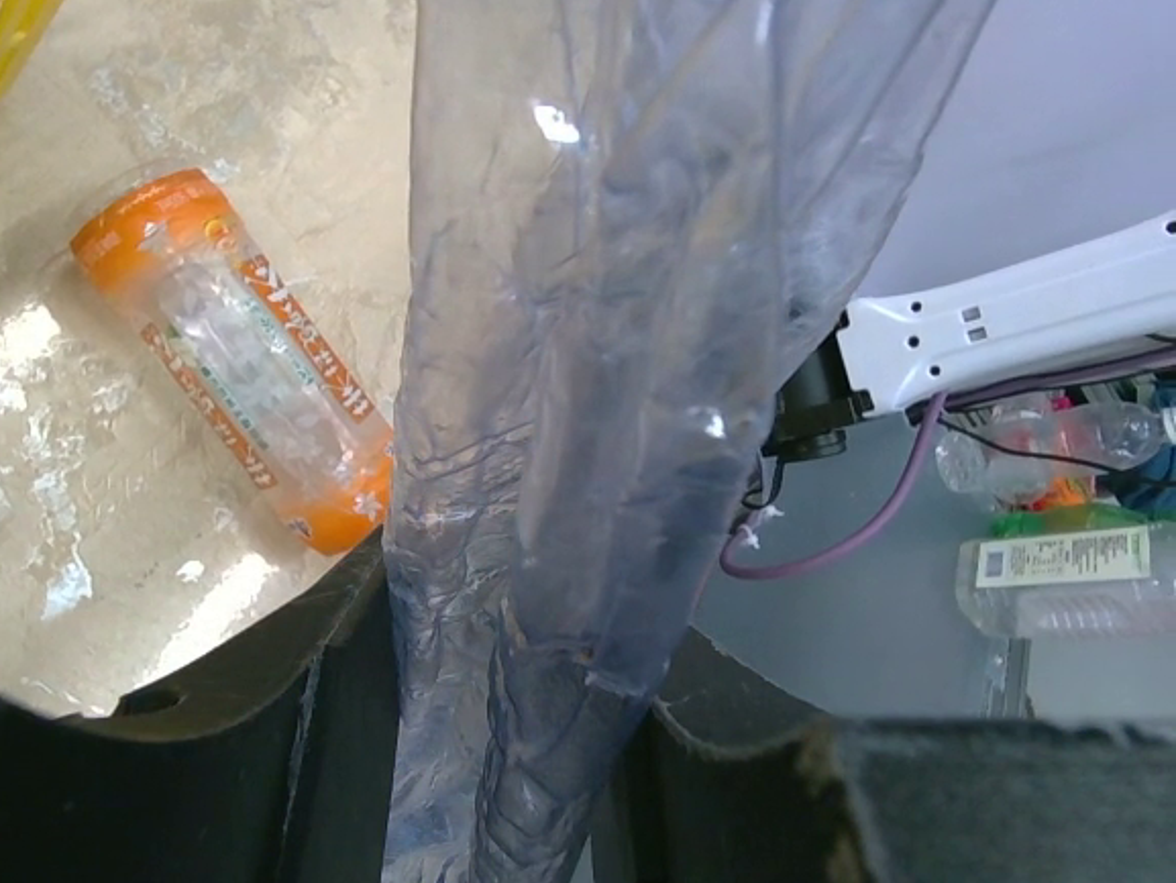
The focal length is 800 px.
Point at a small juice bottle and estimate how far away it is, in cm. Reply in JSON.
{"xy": [168, 251], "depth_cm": 30.8}
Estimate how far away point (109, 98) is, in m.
0.366
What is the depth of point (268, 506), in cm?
37.2
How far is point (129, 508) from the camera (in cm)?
33.4
